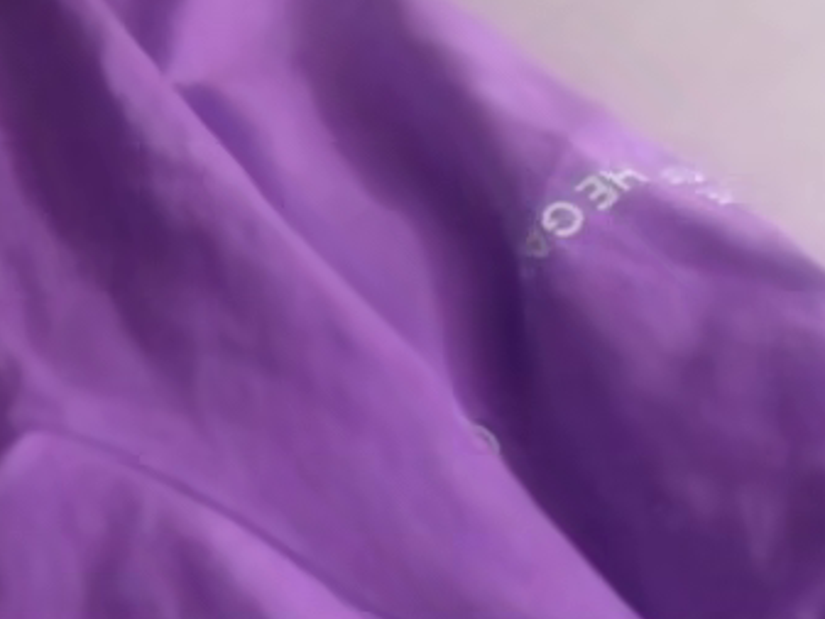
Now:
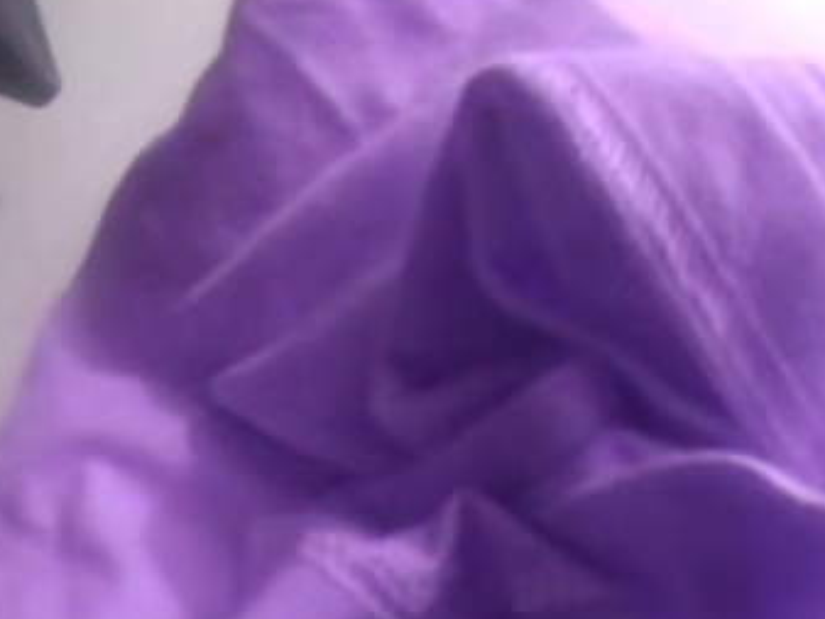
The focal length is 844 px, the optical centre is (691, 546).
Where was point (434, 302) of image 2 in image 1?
out of view
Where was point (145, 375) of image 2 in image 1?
out of view
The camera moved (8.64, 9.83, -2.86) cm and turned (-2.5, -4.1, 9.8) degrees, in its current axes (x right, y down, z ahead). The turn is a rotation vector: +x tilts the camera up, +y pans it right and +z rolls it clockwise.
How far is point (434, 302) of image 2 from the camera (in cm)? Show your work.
Match in image 1: out of view, so can't triangulate
Depth ≈ 11.6 cm
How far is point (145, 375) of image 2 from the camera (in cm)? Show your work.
Match in image 1: out of view, so can't triangulate
Depth ≈ 13.2 cm
